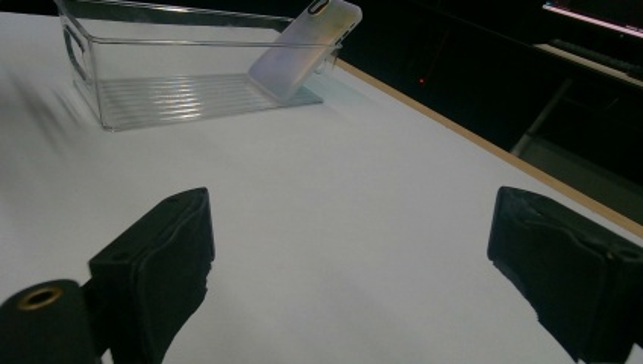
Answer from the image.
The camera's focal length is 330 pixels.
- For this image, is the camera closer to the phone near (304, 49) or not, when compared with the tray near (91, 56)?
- no
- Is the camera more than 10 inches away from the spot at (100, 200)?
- no
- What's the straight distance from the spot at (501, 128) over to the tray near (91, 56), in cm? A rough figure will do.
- 171 centimetres
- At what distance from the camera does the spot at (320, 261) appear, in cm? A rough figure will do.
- 22 centimetres
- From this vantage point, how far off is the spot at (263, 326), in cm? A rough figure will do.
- 17 centimetres
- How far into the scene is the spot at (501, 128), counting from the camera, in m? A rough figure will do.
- 1.59 metres
